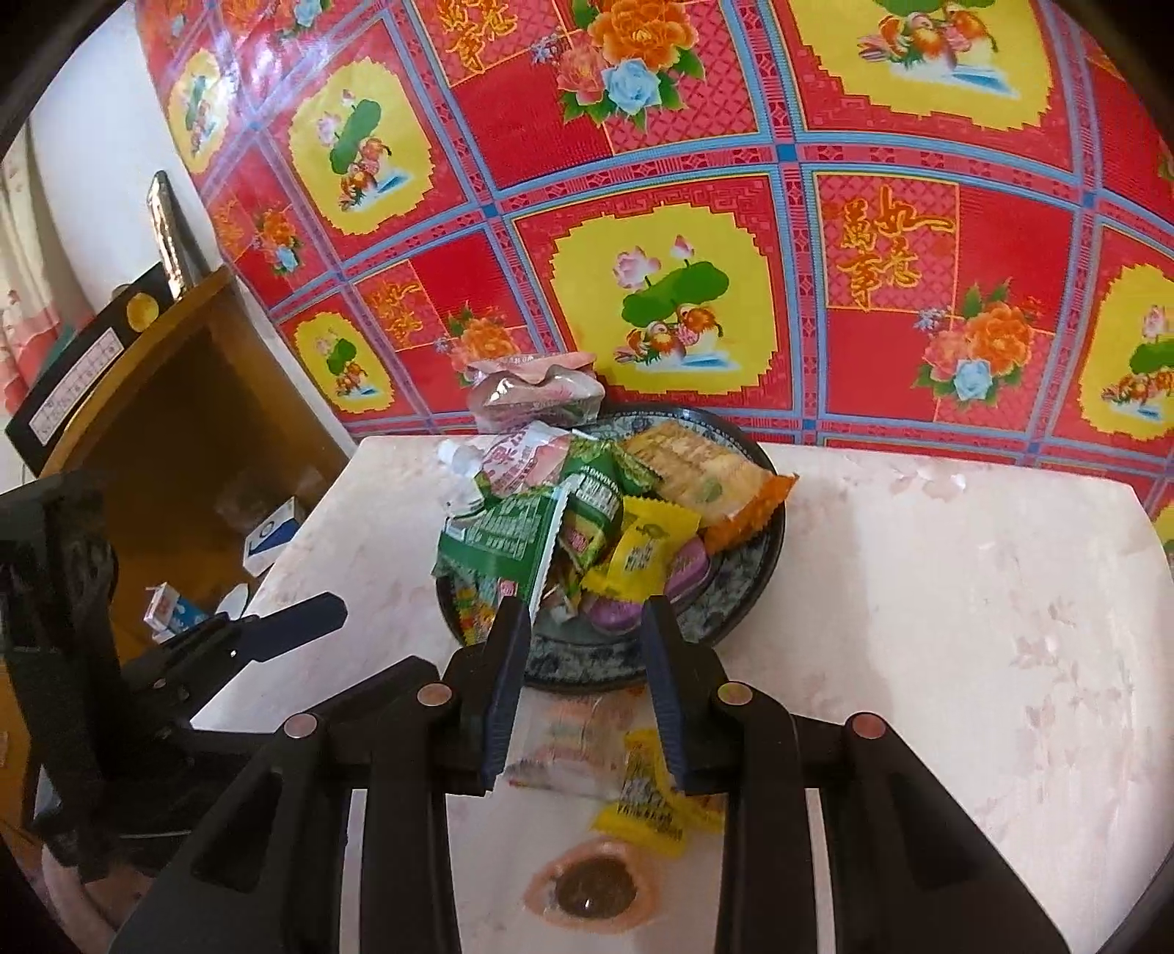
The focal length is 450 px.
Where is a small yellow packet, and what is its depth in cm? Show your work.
Position in the image: (658, 528)
Edge pixels: (617, 599), (666, 502)
Size in pixels = √((666 - 617)² + (599 - 502)²) = 109 px
True size ≈ 4.4 cm
Depth = focal length · true size / size in pixels = 450 · 4.4 / 109 = 18.2 cm
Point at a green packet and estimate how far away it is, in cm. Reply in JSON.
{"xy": [495, 551], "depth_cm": 16.6}
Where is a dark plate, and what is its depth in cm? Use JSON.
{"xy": [572, 657], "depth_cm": 17.9}
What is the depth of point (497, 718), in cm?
7.5
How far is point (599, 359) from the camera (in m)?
0.252
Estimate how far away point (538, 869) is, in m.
0.126
